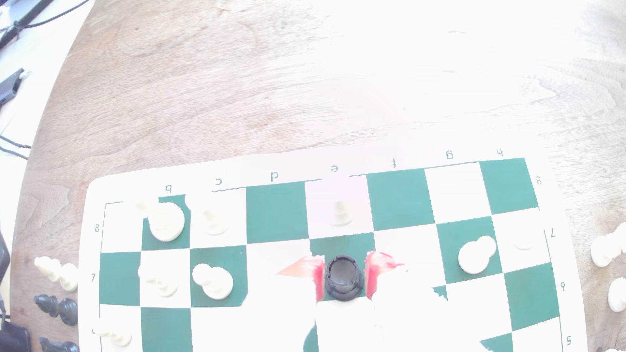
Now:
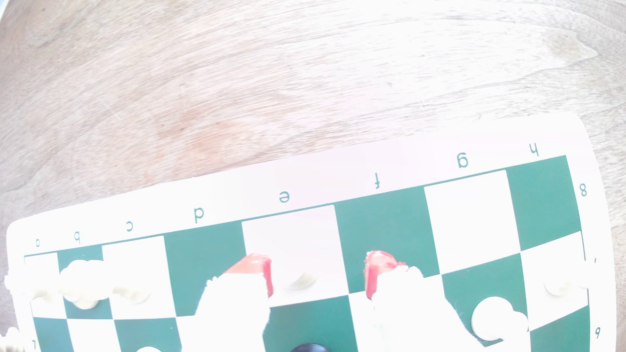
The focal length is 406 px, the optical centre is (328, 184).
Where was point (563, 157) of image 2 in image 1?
[522, 159]
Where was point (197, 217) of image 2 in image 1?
[272, 177]
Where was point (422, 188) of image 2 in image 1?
[423, 169]
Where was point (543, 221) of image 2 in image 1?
[507, 197]
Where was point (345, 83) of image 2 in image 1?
[376, 106]
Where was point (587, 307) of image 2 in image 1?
[549, 263]
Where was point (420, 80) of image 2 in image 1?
[424, 108]
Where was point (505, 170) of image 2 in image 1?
[478, 162]
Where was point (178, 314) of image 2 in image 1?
[248, 242]
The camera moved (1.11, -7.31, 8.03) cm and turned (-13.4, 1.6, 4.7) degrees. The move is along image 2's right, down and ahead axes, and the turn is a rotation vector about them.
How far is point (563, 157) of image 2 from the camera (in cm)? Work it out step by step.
Match in image 1: (522, 159)
Lens distortion: too large to triangulate
Estimated depth ~ 16.0 cm
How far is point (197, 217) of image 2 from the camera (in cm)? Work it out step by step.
Match in image 1: (272, 177)
Lens distortion: too large to triangulate
Estimated depth ~ 16.4 cm
